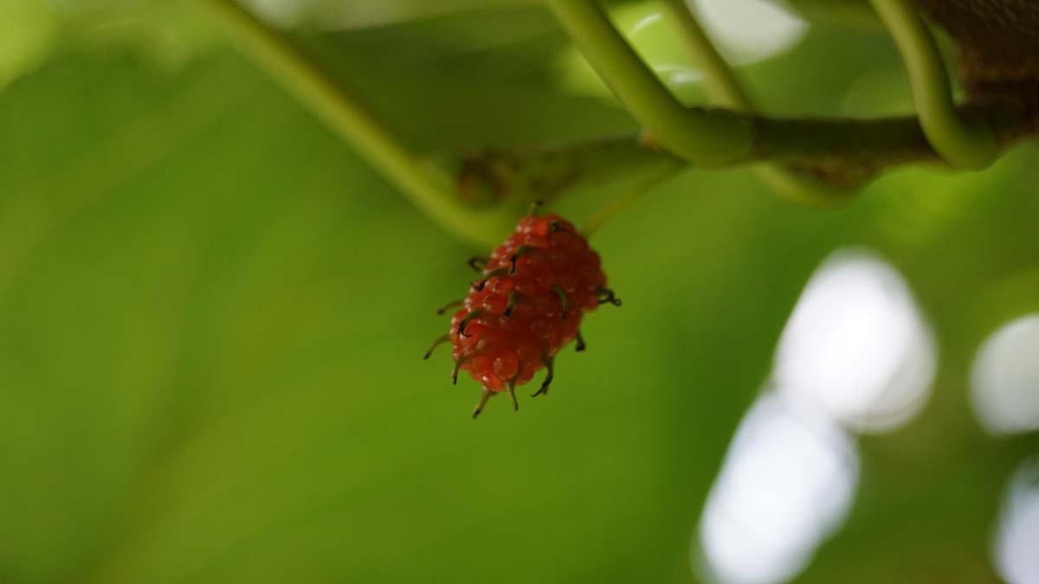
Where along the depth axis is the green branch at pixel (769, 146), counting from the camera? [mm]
The camera is 151 millimeters from the green branch at pixel (769, 146).

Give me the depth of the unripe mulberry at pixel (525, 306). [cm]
Approximately 15 centimeters.

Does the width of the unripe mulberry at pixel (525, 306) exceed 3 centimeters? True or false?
False

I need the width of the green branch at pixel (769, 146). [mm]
Close to 5 millimeters.

